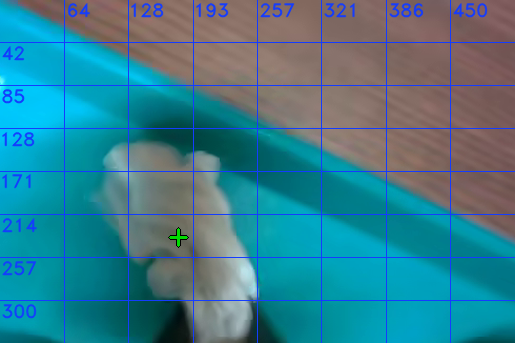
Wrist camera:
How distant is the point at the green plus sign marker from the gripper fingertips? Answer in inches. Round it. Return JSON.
{"value_in": 1}
